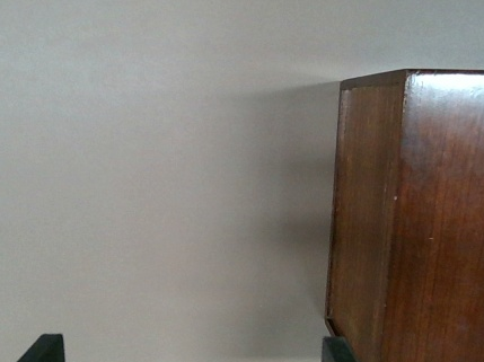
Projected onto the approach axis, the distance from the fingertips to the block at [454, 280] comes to 10 inches.
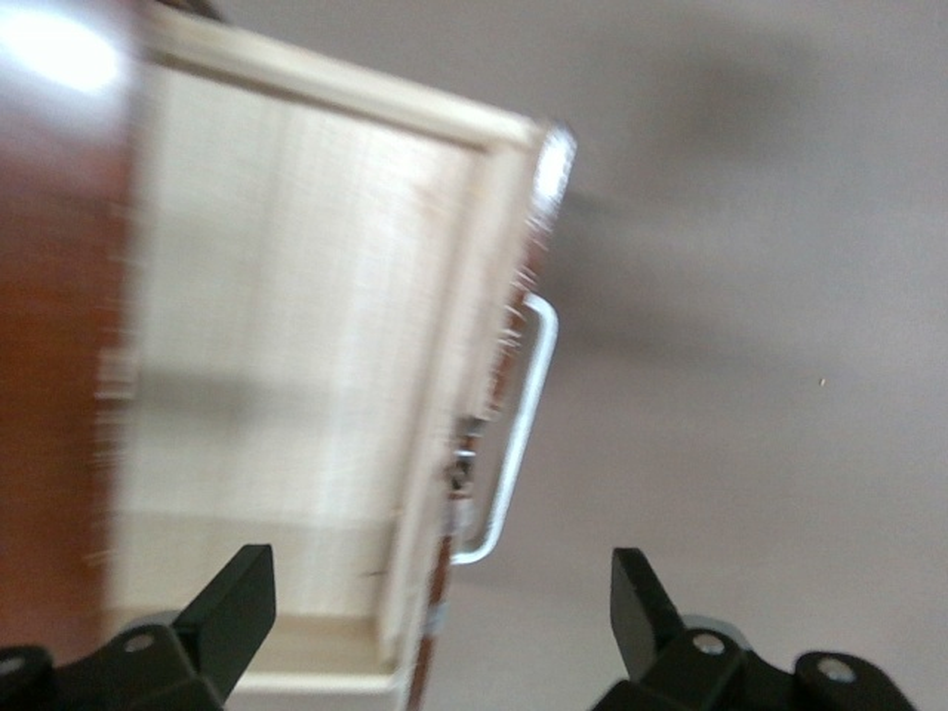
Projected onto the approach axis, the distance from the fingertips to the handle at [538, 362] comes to 12 inches.
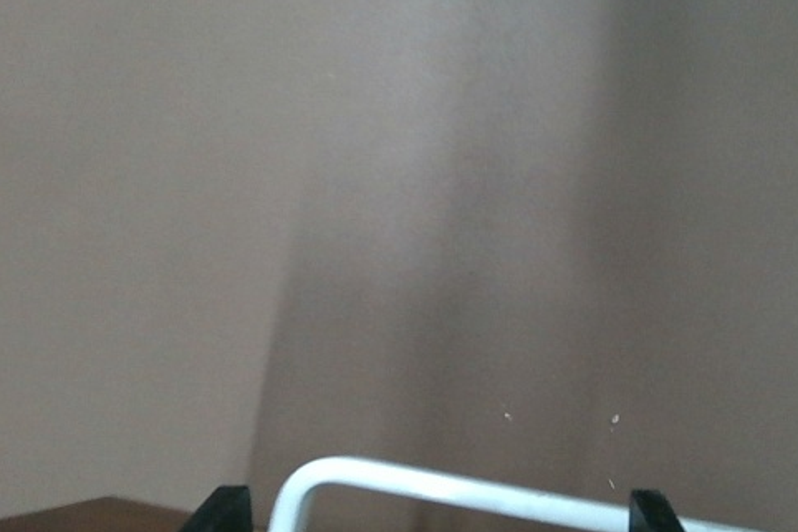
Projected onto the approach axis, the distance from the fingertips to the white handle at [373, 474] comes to 4 inches.
